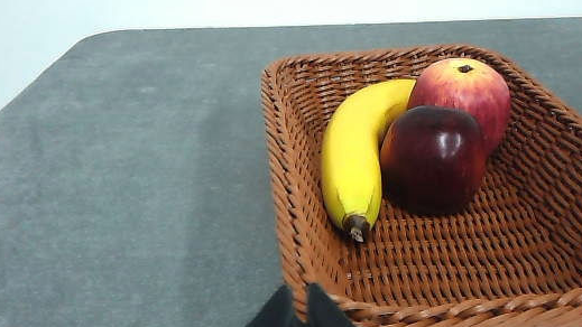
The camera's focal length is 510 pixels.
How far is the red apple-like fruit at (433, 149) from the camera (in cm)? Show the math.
True span ~ 6.6 cm
Edge pixels: (433, 106), (433, 213)
Span in pixels = 213 - 106 = 107 px
Distance from the camera = focal length * true span / span in pixels = 510 * 6.6 / 107 = 31.5 cm
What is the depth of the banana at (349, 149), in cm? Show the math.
True span ~ 3.9 cm
Edge pixels: (322, 142), (378, 158)
Span in pixels = sqrt((378 - 322)**2 + (158 - 142)**2) = 58 px
Distance from the camera = focal length * true span / span in pixels = 510 * 3.9 / 58 = 34.3 cm
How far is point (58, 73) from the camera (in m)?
0.59
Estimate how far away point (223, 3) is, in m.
0.71
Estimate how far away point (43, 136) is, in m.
0.46
